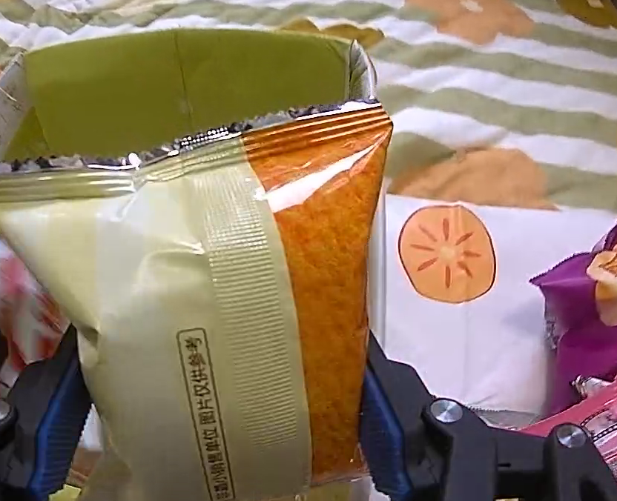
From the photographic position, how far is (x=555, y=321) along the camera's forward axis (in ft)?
0.95

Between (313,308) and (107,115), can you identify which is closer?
(313,308)

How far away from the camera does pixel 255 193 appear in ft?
0.33

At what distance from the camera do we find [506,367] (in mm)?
304

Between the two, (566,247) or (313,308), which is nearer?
(313,308)

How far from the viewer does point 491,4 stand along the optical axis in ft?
2.81

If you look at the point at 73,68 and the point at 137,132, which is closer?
the point at 73,68

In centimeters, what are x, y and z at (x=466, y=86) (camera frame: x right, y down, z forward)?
(28.6, -27.3, 72.5)

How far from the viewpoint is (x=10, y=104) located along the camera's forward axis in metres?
0.27

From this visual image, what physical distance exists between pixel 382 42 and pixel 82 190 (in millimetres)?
793

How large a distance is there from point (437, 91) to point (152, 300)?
0.73 meters

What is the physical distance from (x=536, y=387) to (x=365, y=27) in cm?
72.1

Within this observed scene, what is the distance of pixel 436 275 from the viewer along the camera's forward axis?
1.114 ft

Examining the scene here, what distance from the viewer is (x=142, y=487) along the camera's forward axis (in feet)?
0.31

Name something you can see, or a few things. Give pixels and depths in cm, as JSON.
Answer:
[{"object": "yellow-orange bag", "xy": [214, 293], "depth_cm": 8.9}]

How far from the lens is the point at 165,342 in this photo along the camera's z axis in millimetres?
87

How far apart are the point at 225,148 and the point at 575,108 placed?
0.83m

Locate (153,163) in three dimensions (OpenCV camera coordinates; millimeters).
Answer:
(-36, -20, 102)
